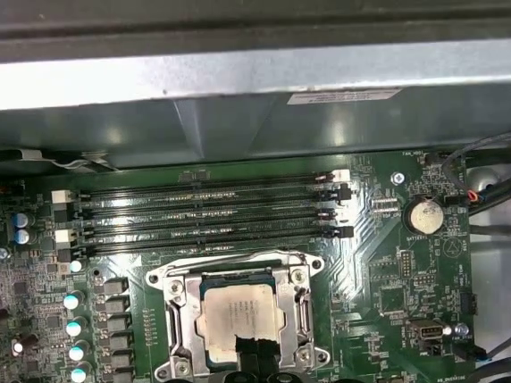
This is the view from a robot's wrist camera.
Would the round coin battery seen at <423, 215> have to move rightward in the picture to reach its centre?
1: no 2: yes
1: no
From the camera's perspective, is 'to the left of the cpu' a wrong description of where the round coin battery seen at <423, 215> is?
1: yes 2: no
1: yes
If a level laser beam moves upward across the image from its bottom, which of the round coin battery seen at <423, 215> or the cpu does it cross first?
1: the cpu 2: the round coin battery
1: the cpu
